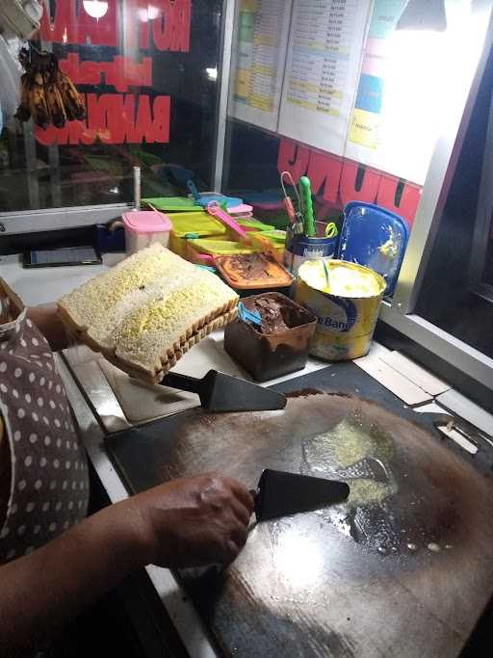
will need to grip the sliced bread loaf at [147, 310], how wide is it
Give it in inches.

around 7.3 inches

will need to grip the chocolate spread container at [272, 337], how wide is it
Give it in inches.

around 5.2 inches

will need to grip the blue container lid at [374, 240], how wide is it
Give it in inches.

around 6.0 inches

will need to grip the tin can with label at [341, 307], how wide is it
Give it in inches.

around 6.2 inches

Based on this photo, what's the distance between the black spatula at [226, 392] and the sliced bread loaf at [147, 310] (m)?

around 0.164 metres

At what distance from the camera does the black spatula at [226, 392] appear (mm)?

around 1040 millimetres

